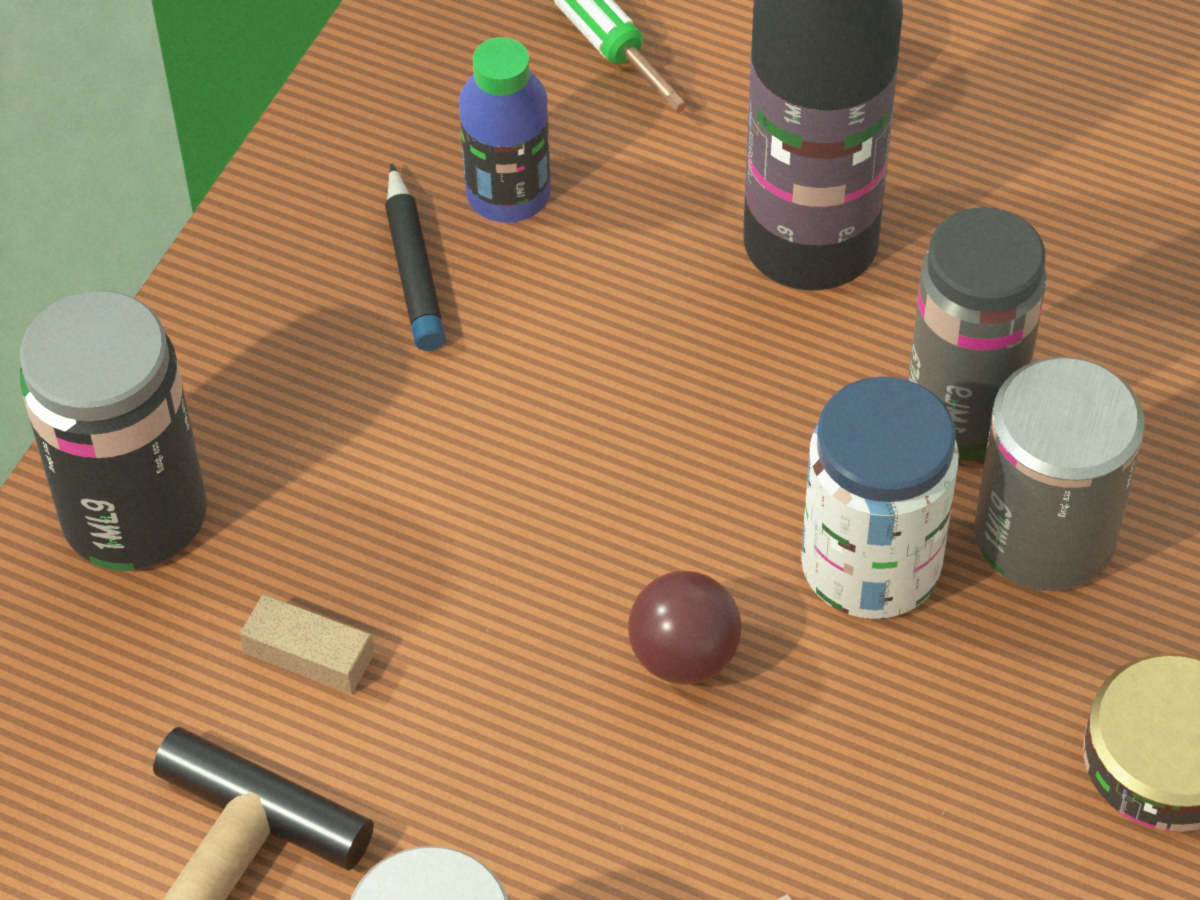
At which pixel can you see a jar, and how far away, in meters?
[977, 315], 1.487 meters

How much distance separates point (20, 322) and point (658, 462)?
890mm

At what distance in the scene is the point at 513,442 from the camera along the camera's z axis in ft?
5.255

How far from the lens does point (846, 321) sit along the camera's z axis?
1645 millimetres

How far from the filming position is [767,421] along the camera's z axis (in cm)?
160.8

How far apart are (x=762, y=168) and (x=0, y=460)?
38.74 inches

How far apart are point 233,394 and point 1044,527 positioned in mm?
443

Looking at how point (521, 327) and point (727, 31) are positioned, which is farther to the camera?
point (727, 31)

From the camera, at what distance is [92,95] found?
231.1cm

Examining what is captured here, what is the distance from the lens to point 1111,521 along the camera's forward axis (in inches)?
59.21

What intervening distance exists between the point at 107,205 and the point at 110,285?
8.4 centimetres

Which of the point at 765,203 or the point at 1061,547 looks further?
the point at 765,203

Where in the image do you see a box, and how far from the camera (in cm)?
(307, 644), 150.7 cm

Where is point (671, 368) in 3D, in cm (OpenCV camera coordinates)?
(3.9, -4.4, 162.8)

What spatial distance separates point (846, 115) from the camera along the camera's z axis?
1.539 metres

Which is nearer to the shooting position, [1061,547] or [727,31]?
[1061,547]

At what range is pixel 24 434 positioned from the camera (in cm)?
241.1

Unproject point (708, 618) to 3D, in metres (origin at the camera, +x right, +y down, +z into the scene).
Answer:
(0.053, 0.083, 1.476)

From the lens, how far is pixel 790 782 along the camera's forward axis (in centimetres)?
148.3
